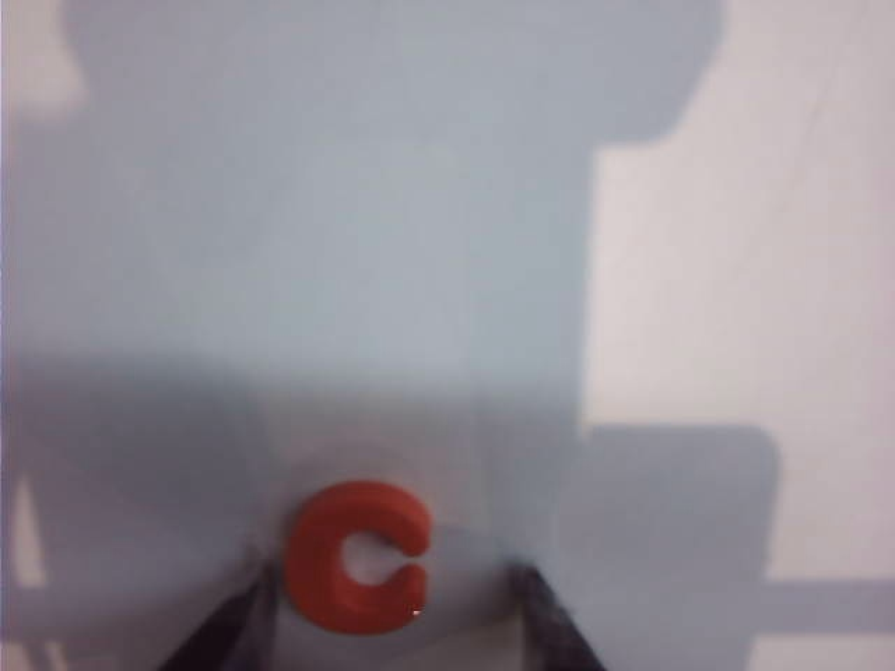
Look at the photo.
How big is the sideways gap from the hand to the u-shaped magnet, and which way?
Left: 9 mm
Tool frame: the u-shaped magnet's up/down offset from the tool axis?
Down: 5 mm
